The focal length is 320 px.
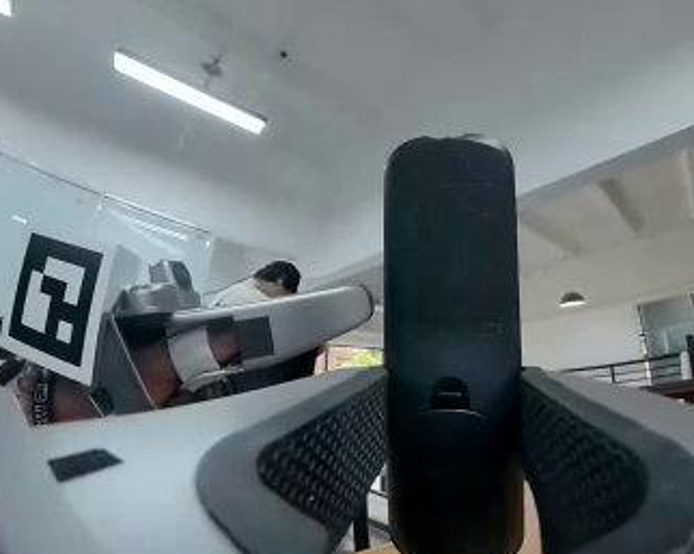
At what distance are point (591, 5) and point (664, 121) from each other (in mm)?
1242

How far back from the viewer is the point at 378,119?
11.272ft

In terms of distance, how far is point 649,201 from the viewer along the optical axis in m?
3.855

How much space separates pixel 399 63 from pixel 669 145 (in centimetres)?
246.7

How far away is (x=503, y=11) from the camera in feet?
6.295

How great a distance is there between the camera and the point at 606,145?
128.2cm

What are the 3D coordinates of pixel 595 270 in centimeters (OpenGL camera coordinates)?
(531.7, -6.6, -575.6)

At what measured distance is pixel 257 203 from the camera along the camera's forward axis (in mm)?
3820

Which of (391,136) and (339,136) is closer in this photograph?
(391,136)

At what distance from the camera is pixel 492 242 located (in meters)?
0.104

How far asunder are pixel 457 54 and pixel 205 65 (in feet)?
7.054

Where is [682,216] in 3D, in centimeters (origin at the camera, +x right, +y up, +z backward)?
(635.7, 89.3, -405.6)

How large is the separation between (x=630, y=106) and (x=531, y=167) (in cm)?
71.2

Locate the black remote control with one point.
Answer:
(449, 348)

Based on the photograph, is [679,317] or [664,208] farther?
[679,317]

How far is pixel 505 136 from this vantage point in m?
1.924

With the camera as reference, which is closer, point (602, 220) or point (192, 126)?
point (192, 126)

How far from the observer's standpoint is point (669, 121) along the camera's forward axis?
97.4cm
